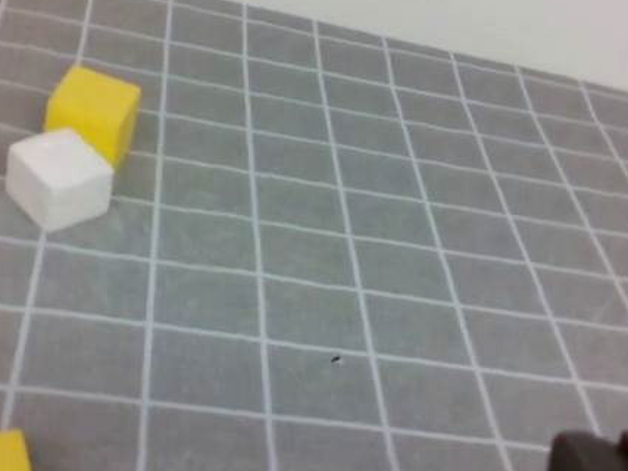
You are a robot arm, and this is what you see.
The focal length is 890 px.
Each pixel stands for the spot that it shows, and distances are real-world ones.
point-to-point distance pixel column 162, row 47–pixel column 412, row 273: 209 mm
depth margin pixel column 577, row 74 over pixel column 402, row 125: 113 mm
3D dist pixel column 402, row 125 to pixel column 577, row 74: 182 mm
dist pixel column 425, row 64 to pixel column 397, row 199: 162 mm
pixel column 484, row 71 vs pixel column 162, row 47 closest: Pixel column 162, row 47
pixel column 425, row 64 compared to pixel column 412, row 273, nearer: Pixel column 412, row 273
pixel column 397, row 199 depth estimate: 485 mm
